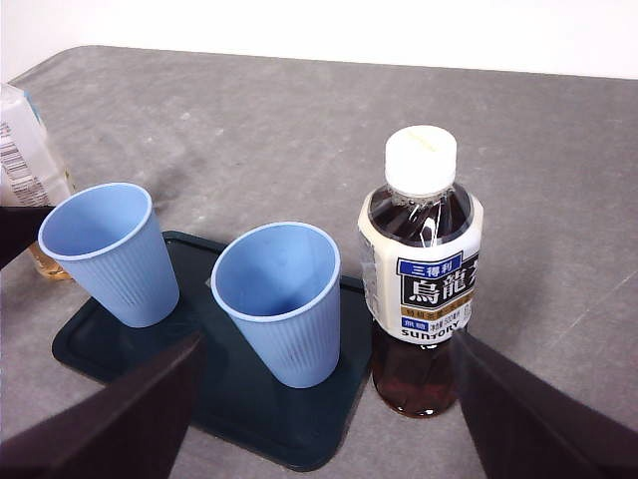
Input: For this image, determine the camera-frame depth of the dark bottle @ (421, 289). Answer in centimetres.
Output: About 21.5 cm from the camera.
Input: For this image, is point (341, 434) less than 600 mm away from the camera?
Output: yes
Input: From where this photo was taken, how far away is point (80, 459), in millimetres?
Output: Close to 71 mm.
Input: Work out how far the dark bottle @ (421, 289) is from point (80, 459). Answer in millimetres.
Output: Approximately 168 mm.
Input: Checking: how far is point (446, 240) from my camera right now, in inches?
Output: Estimated at 7.9 in.
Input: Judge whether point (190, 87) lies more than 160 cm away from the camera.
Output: no
